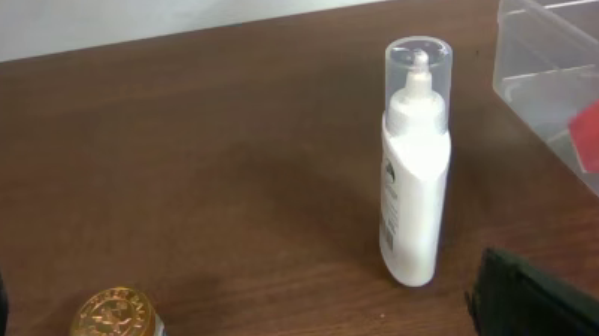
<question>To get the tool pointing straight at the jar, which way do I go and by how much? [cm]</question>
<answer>Left by 5.7 cm / down by 11.7 cm.</answer>
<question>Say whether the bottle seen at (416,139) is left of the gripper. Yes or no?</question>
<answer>No.</answer>
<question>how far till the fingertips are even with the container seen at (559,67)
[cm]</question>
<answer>23.4 cm.</answer>
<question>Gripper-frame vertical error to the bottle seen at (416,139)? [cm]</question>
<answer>Down by 4.1 cm.</answer>
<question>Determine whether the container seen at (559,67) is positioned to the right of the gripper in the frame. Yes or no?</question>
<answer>Yes.</answer>
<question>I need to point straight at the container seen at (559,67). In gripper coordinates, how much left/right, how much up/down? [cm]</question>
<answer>Right by 21.5 cm / down by 4.8 cm.</answer>
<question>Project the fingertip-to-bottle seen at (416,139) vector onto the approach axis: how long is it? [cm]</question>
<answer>12.5 cm.</answer>
